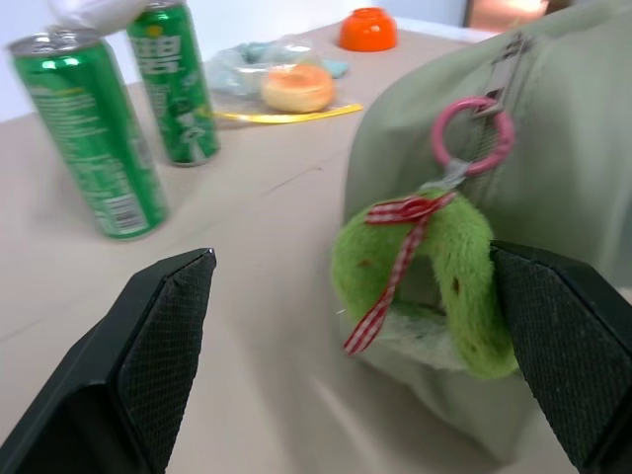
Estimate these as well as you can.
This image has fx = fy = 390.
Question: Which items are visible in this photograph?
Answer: The photograph shows two green cans, a grey-green fabric bag with a green plush charm on a pink ring, a round bread-like item, clear plastic, an orange object and two black gripper fingers.

Question: What's the camera's distance to the point at (513, 197)? No need to be exact. Write numbers in words.
Answer: One hundred four millimetres.

Question: Let me know whether the point at (305, 78) is farther from the camera than 200 millimetres. Reply YES or NO.
Answer: YES.

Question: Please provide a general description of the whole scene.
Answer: Two black gripper fingers reach over a light-coloured surface towards a fuzzy green plush charm attached to a grey-green fabric bag. Two green cans stand on the left. Farther back are a round bread-like item with clear plastic and a small orange object.

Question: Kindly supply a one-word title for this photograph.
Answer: Keychain

Question: Tell me how far it is between the point at (183, 179) and the green plush keychain seen at (473, 286). No need to be exact. Write numbers in words.
Answer: Three hundred thirty-seven millimetres.

